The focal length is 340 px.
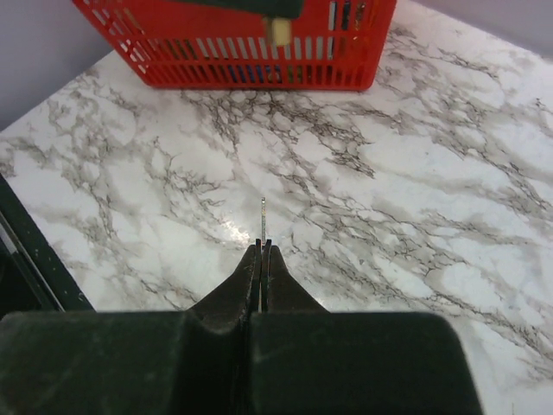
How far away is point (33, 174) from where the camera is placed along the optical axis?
1.787ft

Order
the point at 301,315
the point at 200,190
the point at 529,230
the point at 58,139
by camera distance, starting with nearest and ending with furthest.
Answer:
the point at 301,315, the point at 529,230, the point at 200,190, the point at 58,139

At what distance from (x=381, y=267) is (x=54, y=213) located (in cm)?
47.5

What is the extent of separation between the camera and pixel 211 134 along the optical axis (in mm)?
528

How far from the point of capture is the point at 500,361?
1.133 ft

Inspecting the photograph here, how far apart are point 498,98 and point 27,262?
71.5 centimetres

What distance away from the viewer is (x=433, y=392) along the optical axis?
0.029 metres

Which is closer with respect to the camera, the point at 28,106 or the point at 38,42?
the point at 38,42

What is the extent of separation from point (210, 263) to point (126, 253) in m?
0.121

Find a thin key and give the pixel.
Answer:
(263, 218)

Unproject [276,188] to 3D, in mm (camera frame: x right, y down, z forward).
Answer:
(-3, -28, 470)

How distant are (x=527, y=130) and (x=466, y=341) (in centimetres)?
30.0

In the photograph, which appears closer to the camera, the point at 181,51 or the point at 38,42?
the point at 181,51

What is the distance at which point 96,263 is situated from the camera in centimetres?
45.9

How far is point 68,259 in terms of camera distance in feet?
1.533

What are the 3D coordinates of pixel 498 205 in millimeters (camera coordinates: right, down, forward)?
(273, -5, 417)

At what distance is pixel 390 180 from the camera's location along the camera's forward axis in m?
0.451

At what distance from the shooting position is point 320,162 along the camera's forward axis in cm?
47.8
